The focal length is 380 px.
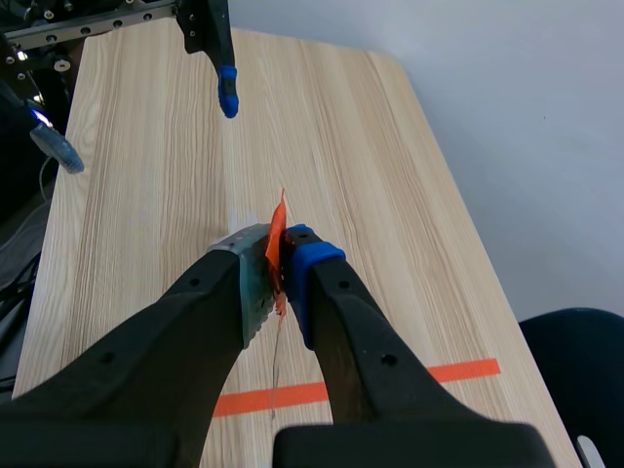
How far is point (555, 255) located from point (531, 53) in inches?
21.98

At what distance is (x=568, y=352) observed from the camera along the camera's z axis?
0.55 meters

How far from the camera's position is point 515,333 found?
0.54 meters

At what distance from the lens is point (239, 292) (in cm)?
10.2

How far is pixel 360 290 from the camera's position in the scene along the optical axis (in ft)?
0.29

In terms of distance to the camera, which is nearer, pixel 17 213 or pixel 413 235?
pixel 413 235

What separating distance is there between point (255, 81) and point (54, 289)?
450mm

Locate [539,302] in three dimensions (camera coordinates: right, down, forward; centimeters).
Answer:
(68.4, 21.9, 116.5)

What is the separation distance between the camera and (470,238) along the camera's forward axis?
60.9cm

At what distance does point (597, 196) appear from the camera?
33.43 inches

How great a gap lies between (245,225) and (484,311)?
35.7cm

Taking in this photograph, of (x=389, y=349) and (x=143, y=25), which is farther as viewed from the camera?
(x=143, y=25)

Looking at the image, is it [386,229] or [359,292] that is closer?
[359,292]

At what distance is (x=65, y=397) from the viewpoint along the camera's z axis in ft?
0.18

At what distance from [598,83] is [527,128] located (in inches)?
5.64

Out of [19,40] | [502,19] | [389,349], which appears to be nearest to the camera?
[389,349]

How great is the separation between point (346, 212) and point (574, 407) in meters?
0.44

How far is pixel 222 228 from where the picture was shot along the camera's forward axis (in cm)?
49.2

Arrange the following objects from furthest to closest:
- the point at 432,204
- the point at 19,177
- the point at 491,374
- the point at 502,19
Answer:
1. the point at 19,177
2. the point at 502,19
3. the point at 432,204
4. the point at 491,374

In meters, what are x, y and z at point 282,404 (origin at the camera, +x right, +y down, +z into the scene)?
(-0.038, 0.183, 0.402)

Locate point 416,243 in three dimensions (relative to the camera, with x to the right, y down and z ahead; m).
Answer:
(0.148, 0.017, 0.573)

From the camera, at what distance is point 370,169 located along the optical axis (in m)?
0.63

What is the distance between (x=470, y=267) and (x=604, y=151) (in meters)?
0.47
